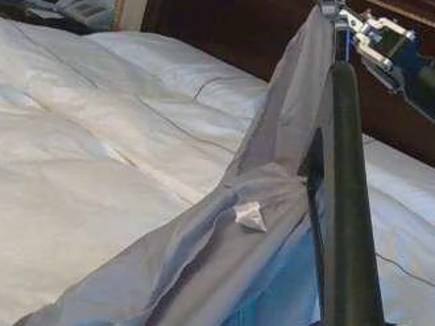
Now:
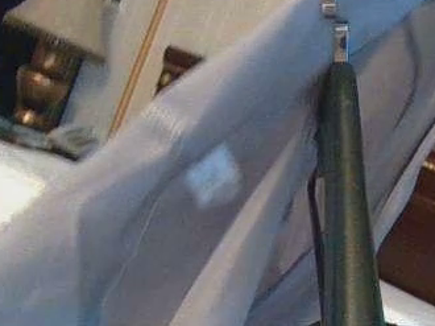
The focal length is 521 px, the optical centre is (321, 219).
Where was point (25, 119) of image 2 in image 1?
out of view
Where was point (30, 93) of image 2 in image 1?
out of view
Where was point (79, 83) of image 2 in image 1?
out of view
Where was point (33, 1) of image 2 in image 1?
out of view
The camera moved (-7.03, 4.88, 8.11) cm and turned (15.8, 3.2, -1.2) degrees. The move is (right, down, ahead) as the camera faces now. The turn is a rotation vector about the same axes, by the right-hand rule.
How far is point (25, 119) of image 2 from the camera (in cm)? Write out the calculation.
Match in image 1: out of view, so can't triangulate
Depth: about 235.0 cm
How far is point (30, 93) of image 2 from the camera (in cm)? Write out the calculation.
Match in image 1: out of view, so can't triangulate
Depth: about 232.0 cm
